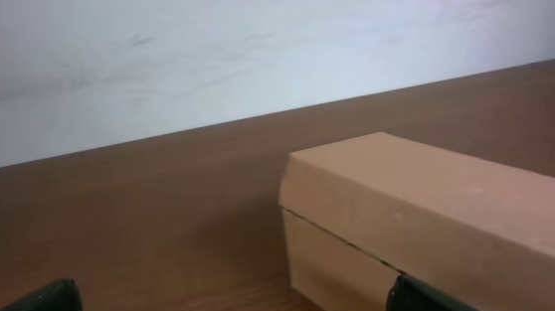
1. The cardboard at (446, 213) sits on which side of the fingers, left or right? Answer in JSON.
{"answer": "right"}
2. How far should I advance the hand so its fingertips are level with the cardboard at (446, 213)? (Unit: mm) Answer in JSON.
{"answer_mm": 64}
